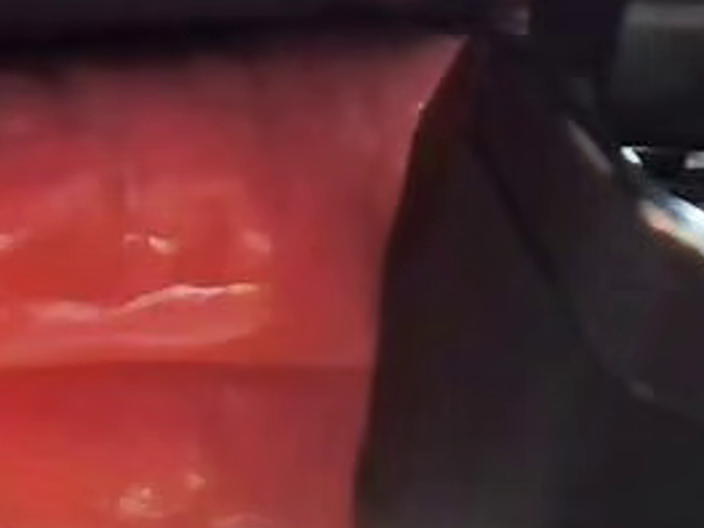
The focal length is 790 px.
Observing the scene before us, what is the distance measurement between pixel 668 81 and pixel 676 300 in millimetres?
16

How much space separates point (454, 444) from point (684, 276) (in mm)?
22

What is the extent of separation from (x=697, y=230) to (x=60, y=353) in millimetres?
51

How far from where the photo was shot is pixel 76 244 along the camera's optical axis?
0.064 metres

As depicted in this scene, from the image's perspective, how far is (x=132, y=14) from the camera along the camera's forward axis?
63 mm

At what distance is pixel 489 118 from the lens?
0.058 m

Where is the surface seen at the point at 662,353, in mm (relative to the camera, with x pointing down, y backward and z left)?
(5, -48, -17)

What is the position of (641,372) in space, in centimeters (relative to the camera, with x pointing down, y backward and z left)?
(0.6, -4.9, -1.6)

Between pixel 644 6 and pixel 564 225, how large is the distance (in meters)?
0.015

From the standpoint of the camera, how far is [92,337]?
0.068 m

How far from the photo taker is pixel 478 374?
59mm

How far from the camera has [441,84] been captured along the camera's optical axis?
0.217 feet

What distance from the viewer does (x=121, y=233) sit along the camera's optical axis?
6.5 cm

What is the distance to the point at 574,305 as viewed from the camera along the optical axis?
50 millimetres

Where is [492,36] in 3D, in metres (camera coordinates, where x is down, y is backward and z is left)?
(-0.018, -0.062, -0.011)

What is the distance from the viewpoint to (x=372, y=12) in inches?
2.62

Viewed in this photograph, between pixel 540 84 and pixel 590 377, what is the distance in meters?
0.019
